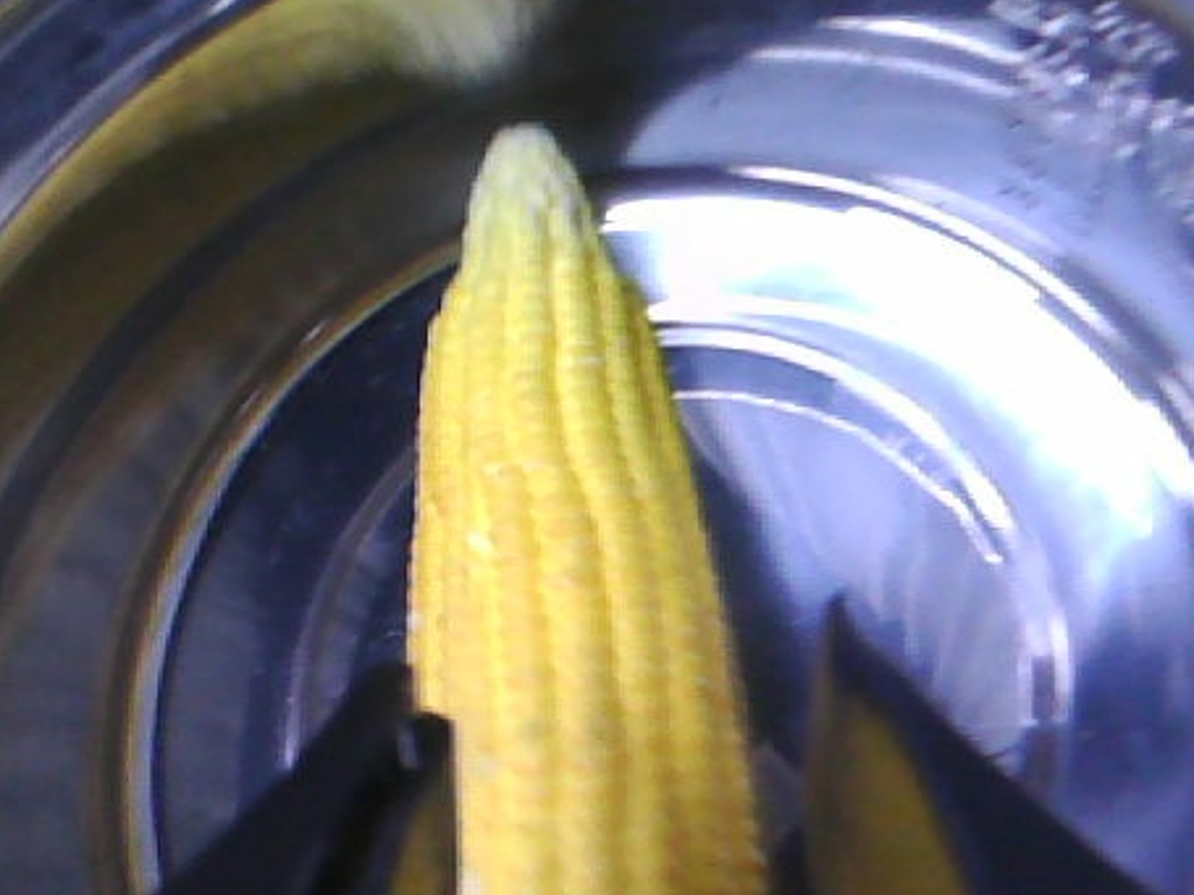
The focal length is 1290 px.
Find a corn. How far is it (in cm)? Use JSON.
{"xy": [638, 720], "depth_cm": 10.1}
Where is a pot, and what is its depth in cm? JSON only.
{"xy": [1001, 135], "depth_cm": 21.2}
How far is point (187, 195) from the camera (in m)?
0.214
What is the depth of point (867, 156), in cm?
23.1
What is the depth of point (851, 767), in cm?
9.0
